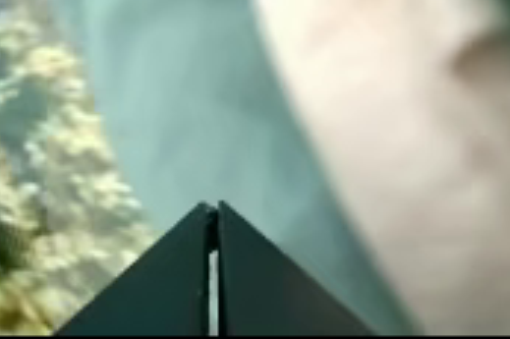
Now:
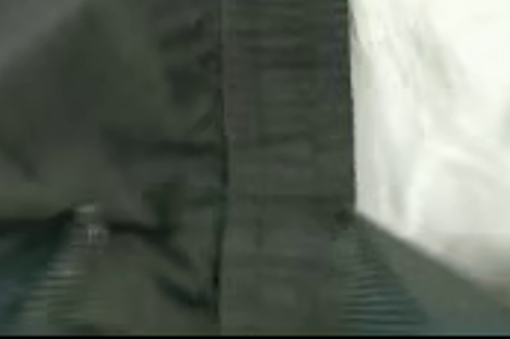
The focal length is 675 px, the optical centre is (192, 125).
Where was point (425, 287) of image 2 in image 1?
on the gripper
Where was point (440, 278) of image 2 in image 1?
on the gripper
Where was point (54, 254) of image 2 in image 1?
on the gripper
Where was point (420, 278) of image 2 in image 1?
on the gripper
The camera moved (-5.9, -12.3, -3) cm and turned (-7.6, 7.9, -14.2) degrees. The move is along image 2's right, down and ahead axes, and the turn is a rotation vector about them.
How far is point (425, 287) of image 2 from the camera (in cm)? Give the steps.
Match in image 1: it moves with the camera, so can't triangulate
Estimated depth ≈ 12.1 cm
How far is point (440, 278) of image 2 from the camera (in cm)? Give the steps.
Match in image 1: it moves with the camera, so can't triangulate
Estimated depth ≈ 12.5 cm
